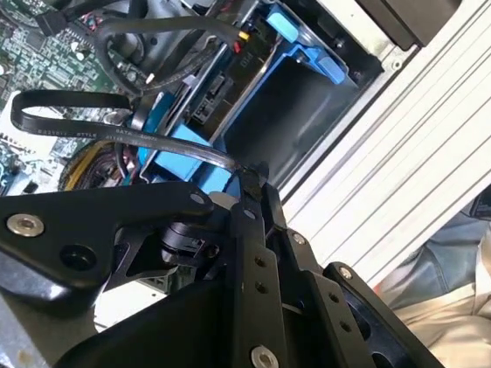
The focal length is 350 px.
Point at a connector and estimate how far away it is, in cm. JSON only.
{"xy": [51, 22], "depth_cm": 24.6}
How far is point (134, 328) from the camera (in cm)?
6.6
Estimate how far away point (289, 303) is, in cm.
10.1
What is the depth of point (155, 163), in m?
0.193
